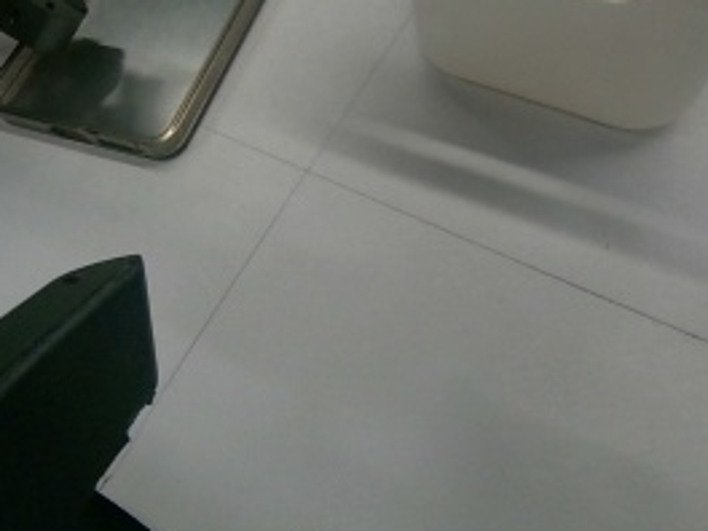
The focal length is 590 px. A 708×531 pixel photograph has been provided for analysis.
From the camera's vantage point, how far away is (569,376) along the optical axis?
0.502 ft

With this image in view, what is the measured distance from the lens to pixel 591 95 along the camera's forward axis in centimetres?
16.4

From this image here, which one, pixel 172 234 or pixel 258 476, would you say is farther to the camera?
pixel 172 234

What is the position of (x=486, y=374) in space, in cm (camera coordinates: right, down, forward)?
(3.6, 2.9, 15.7)

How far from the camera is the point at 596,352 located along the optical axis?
0.506 ft

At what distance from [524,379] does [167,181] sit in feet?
0.425

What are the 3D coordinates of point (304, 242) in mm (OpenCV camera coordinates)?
(-15, -7, 180)

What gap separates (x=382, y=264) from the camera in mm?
174

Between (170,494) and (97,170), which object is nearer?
(170,494)

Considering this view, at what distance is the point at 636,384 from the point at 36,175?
0.665 feet

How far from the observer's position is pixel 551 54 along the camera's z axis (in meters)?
0.157

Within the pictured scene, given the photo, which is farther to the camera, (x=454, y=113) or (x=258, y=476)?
(x=454, y=113)

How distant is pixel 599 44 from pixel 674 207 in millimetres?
55

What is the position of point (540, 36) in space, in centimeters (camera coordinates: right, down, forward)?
(5.0, -6.1, 15.1)

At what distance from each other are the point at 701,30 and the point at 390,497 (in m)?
0.136

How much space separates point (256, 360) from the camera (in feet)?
0.553

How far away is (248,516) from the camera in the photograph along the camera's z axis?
15.3 centimetres

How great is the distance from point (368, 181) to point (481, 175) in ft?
0.116

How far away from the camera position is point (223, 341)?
6.78 inches

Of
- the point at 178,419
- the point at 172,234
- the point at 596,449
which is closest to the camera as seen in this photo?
the point at 596,449

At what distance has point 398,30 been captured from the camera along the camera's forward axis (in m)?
0.206

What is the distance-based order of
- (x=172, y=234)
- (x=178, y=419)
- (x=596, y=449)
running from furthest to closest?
(x=172, y=234)
(x=178, y=419)
(x=596, y=449)

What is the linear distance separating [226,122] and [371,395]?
10.7cm
